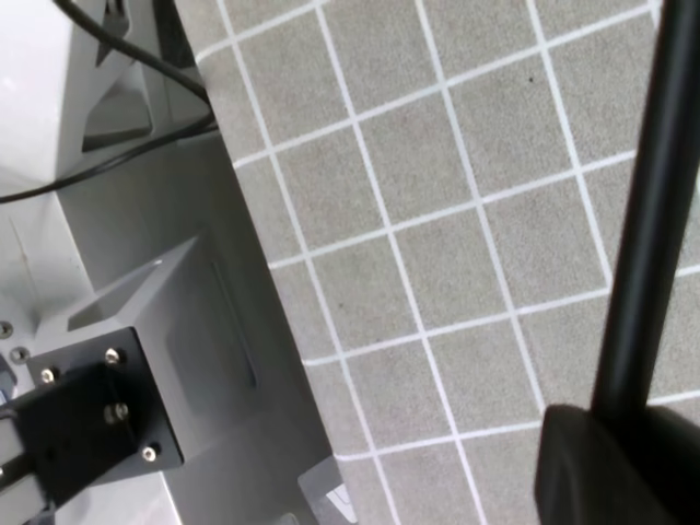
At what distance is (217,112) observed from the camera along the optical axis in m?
0.298

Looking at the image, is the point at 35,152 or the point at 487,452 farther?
the point at 35,152

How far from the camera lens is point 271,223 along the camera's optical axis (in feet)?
0.991

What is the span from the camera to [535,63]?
255 mm

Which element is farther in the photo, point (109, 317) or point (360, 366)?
point (109, 317)

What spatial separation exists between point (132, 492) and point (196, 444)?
5.70 inches

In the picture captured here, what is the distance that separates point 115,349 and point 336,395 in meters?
0.110

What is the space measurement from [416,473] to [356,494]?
0.033m

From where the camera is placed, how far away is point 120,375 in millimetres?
327

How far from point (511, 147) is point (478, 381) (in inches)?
3.92

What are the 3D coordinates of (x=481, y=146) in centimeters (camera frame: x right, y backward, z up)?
(5.7, -26.7, 5.5)

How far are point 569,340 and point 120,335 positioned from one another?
207 mm

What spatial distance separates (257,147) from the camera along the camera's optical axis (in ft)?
0.971

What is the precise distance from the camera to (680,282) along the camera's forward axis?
25.6 centimetres

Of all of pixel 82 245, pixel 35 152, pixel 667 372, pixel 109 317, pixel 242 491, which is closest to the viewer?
pixel 667 372

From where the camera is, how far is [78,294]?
17.76 inches

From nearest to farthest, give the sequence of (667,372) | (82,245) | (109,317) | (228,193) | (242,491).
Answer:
(667,372) < (109,317) < (82,245) < (242,491) < (228,193)

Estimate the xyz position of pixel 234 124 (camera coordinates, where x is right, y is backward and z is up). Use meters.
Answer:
(-0.046, -0.297, 0.070)

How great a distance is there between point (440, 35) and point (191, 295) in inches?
9.83

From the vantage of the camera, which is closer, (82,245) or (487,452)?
(487,452)

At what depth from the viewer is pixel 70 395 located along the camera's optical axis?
1.007 ft

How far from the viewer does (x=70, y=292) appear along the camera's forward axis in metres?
0.452

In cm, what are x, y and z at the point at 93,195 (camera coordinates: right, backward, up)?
(-17.0, -46.4, 6.0)
